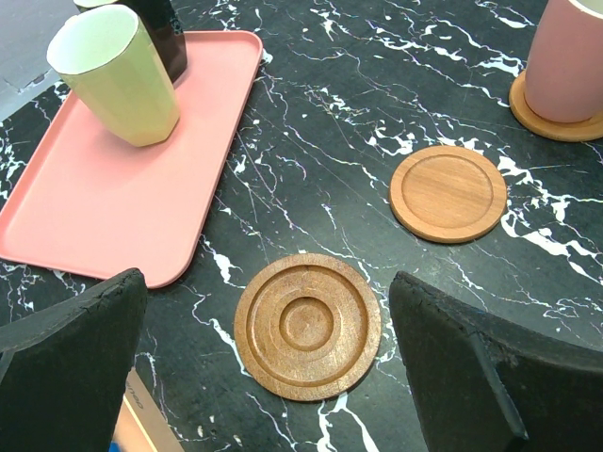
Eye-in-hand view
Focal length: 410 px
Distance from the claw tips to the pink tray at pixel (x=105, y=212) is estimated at 29.7 centimeters.
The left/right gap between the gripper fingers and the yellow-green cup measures 13.1 centimeters left.
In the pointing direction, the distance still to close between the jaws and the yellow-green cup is 22.6 centimeters.
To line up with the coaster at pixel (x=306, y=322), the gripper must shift right.
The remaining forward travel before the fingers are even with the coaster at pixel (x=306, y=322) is 6.0 centimeters.
